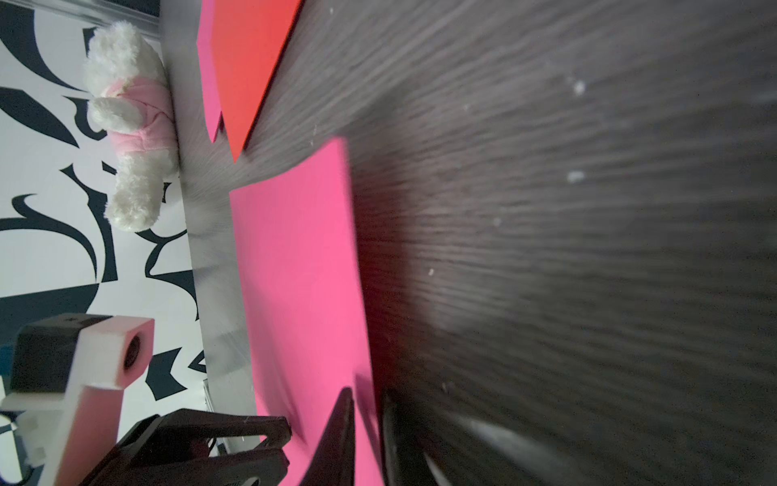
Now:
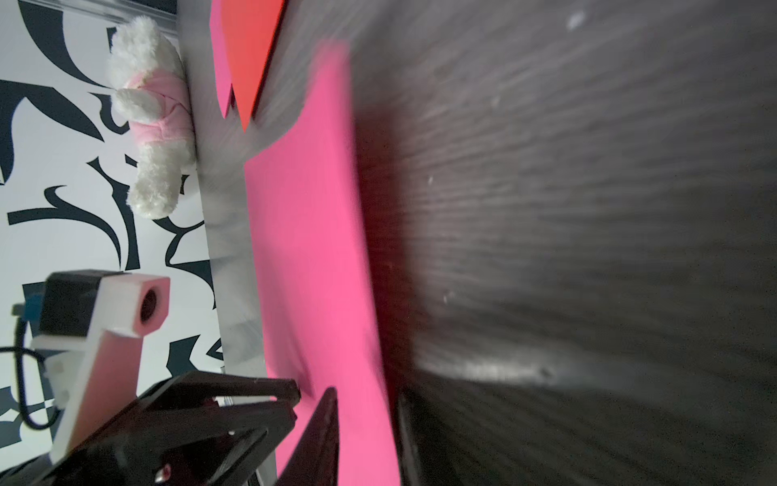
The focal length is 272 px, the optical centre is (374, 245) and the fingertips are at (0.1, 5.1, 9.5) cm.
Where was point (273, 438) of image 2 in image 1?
[265, 484]
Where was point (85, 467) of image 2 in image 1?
out of view
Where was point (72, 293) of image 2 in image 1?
[47, 348]
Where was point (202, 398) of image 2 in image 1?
[189, 441]
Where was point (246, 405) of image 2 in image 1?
[236, 455]
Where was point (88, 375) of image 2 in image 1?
[67, 434]
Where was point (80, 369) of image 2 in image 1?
[58, 428]
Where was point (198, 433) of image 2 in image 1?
out of view
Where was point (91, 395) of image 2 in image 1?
[70, 455]
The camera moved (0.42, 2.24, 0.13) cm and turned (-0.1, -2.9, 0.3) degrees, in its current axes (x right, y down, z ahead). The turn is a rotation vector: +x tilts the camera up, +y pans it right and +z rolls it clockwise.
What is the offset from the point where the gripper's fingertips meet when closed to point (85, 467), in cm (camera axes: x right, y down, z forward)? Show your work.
In image 1: out of view, so can't triangulate
Depth ≈ 12.7 cm
Right of the camera ≈ -13.6 cm
Down from the camera ≈ 9.7 cm
Offset = (right, down, depth) - fingertips = (-13.6, 9.7, 12.7) - (0.1, 5.1, 9.5) = (-13.7, 4.6, 3.2) cm
If I closed now, would that point be between the fingertips? no
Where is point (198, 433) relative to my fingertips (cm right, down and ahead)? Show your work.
In image 1: out of view, so can't triangulate
Depth ≈ 13.7 cm
Right of the camera ≈ -8.9 cm
Down from the camera ≈ 8.9 cm
Offset = (right, down, depth) - fingertips = (-8.9, 8.9, 13.7) - (0.1, 5.1, 9.5) = (-9.0, 3.8, 4.2) cm
If I closed now, would that point be between the fingertips? no
